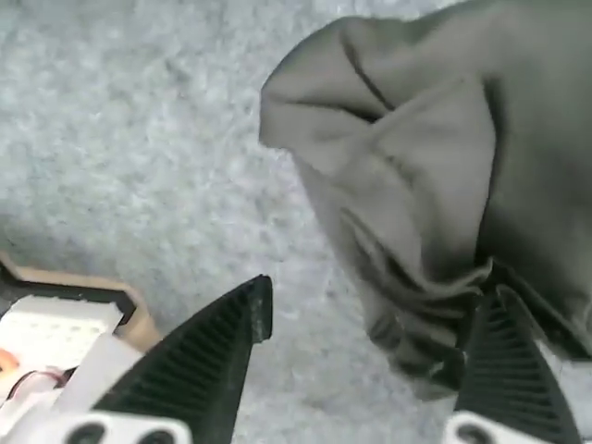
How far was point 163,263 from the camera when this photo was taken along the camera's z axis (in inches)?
8.72

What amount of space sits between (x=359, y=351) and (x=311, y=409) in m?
0.058

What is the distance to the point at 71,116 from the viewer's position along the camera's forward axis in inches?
7.35

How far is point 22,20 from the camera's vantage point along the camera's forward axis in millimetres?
169

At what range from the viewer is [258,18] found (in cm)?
16.7

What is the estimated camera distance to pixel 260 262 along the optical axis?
219mm

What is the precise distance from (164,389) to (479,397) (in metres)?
0.063

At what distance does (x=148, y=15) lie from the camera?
0.167 m

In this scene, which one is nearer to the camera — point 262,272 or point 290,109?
point 290,109

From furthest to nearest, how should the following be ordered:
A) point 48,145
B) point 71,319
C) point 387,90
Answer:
point 71,319, point 48,145, point 387,90

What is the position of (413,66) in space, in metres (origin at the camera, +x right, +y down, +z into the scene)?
(0.042, -0.060, 0.160)

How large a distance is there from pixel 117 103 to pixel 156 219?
0.189 ft

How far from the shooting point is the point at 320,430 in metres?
0.278

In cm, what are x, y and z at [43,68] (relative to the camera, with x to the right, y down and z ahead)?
(-11.2, -6.6, 17.8)

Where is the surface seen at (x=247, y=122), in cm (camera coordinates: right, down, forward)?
(-2.5, -4.4, 18.6)

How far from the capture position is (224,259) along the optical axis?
219mm

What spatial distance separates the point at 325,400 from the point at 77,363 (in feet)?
0.482

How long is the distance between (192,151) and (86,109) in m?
0.049

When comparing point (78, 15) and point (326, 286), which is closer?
point (78, 15)

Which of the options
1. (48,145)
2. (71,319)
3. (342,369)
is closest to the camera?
(48,145)

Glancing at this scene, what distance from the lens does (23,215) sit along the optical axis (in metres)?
0.211

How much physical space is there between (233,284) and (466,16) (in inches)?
6.45
